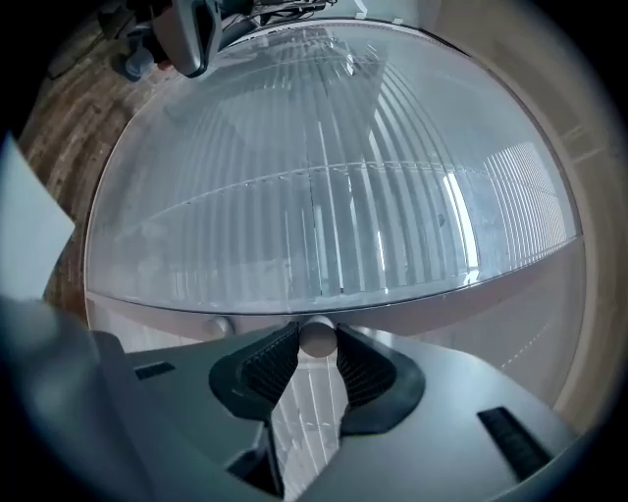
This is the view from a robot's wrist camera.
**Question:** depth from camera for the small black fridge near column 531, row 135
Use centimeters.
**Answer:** I can't answer that: there isn't a small black fridge in the photo.

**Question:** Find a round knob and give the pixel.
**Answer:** column 316, row 338

